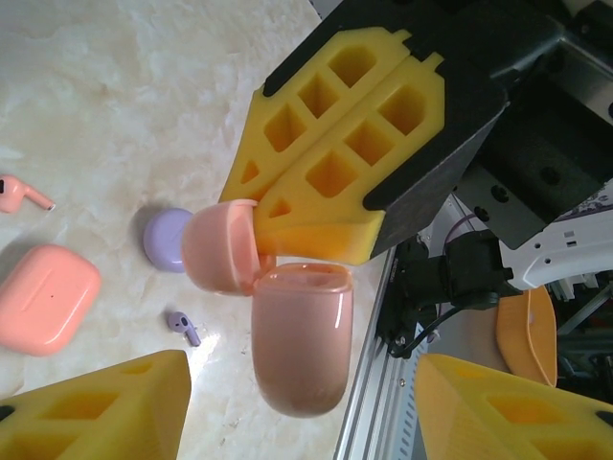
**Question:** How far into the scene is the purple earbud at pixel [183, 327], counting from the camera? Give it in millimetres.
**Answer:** ~273 mm

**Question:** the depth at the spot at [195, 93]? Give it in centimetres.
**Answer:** ~34.6 cm

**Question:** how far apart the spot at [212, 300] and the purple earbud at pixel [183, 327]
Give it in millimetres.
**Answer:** ~38 mm

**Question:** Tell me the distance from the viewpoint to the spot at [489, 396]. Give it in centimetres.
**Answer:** ~6.9 cm

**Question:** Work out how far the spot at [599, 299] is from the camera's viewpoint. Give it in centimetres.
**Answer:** ~282.4 cm

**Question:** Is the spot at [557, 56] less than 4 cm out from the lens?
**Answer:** No

